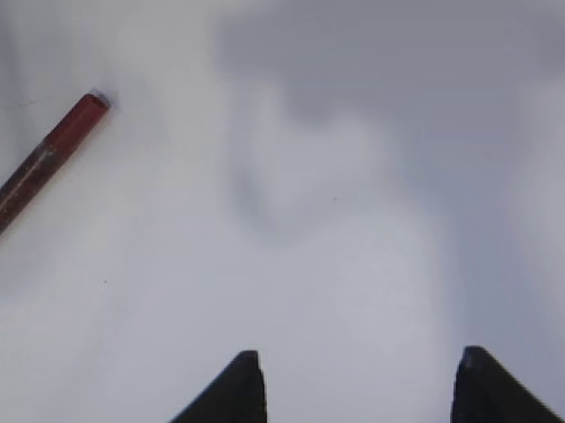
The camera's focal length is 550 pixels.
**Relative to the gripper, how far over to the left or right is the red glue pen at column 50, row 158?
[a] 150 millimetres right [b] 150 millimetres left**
b

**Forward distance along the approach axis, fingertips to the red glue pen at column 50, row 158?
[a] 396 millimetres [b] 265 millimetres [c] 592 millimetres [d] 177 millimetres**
d

